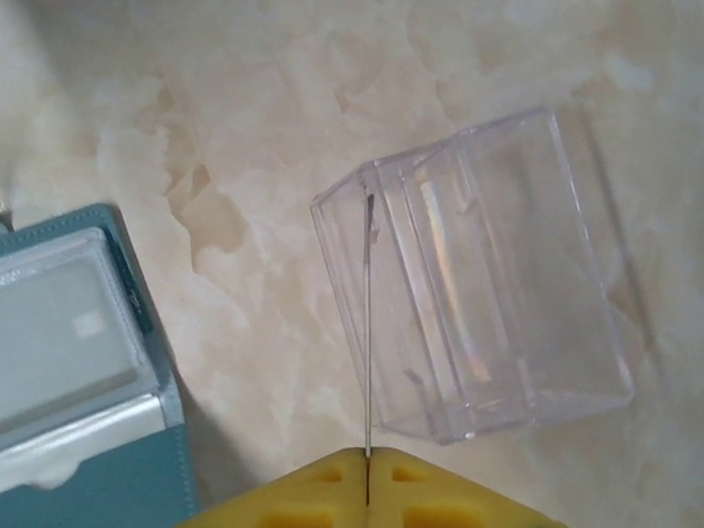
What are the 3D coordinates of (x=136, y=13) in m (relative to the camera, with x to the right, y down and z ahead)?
(-0.093, -0.108, 0.228)

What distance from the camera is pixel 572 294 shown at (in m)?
0.233

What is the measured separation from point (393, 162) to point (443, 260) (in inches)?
1.91

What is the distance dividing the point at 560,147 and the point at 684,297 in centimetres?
9.1

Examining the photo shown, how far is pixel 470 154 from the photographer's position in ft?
0.767

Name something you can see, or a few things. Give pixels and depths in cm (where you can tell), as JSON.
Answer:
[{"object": "clear plastic box", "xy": [500, 301]}, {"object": "credit card", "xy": [43, 340], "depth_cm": 20.4}, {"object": "counter", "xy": [248, 115], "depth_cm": 22.9}]

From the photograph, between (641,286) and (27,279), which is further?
(641,286)

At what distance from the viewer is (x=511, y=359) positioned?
22.8cm

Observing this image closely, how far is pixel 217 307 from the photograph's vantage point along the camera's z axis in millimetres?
222

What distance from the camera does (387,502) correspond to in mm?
70

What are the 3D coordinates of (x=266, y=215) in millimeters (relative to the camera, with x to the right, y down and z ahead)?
(-37, -21, 226)

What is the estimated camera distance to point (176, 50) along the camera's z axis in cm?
22.8

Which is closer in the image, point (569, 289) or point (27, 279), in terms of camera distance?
point (27, 279)

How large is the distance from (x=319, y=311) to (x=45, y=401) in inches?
4.43

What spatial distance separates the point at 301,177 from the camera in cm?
22.8

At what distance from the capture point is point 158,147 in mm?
225

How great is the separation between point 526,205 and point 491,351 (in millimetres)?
67
